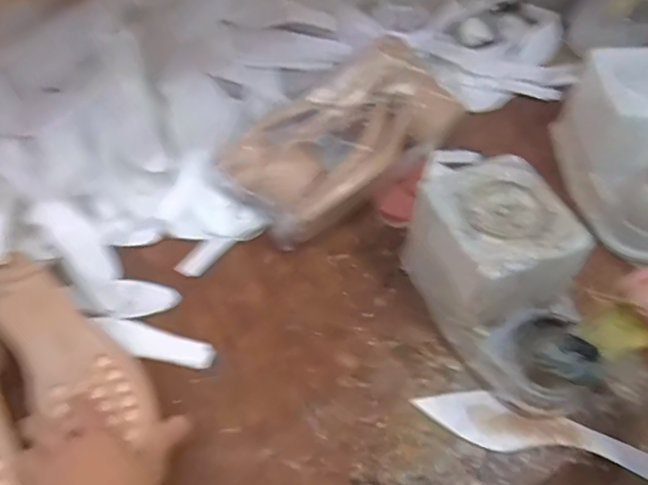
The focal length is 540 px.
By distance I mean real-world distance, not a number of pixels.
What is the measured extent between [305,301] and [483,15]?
1.746 feet

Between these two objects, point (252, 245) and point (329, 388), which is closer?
point (329, 388)

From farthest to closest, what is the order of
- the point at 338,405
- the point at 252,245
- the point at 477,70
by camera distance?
the point at 477,70
the point at 252,245
the point at 338,405

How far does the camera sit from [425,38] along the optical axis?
28.38 inches

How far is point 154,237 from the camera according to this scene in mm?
572

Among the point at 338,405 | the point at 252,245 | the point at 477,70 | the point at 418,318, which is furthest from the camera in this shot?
the point at 477,70

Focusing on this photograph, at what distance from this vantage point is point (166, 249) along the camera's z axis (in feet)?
1.863

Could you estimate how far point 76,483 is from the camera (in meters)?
0.363

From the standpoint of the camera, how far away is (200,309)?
526mm

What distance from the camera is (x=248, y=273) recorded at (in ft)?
1.815

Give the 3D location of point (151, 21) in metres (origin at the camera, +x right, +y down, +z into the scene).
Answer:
(-0.198, -0.253, 0.613)

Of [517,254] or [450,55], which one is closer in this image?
[517,254]

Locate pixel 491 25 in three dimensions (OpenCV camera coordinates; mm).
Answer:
(242, -314, 795)

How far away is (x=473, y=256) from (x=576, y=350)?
0.103 m

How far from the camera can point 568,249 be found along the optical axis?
42.5cm

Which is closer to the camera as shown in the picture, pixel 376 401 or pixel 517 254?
pixel 517 254

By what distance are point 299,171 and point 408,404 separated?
24.7 centimetres

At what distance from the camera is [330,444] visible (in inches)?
17.64

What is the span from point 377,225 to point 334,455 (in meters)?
0.243

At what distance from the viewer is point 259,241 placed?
568mm

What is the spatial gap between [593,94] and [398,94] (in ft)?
0.701

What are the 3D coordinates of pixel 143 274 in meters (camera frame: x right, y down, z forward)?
(-0.188, 0.033, 0.551)

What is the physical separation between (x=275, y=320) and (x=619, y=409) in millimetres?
308
